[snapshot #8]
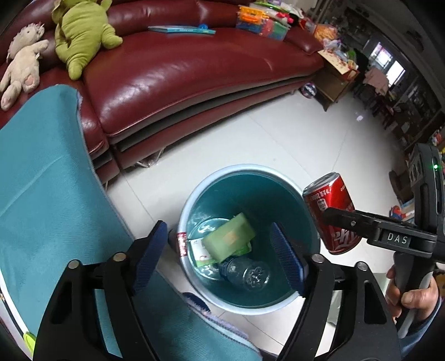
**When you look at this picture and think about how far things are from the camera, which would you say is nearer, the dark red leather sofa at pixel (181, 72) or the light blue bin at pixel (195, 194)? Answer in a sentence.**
It's the light blue bin.

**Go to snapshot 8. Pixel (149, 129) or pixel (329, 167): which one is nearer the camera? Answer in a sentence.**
Pixel (149, 129) is closest.

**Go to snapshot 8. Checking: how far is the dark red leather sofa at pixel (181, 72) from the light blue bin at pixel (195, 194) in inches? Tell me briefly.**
Best guess: 15.0 inches.

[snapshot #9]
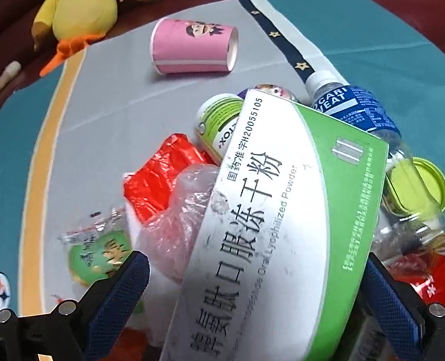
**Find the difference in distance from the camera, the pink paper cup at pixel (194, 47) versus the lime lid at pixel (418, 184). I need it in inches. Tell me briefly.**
Approximately 3.0 inches.

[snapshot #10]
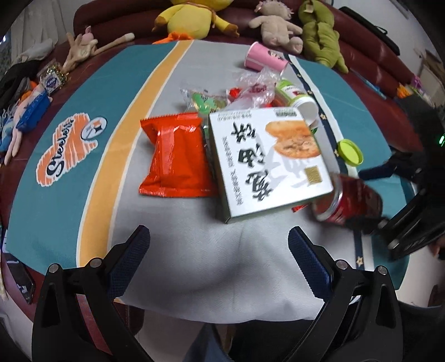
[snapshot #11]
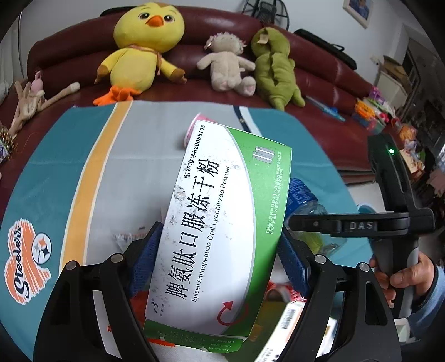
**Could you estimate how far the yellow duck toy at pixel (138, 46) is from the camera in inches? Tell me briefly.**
Maybe 19.1 inches.

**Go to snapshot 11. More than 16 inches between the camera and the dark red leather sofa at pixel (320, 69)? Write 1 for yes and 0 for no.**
1

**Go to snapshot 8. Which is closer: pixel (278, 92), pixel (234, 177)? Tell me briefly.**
Should be pixel (234, 177).

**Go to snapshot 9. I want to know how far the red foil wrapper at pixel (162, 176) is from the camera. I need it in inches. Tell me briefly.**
7.2 inches from the camera.

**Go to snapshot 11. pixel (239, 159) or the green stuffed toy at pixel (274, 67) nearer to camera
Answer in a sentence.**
That would be pixel (239, 159).

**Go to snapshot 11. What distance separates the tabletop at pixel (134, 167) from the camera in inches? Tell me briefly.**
Around 11.3 inches.

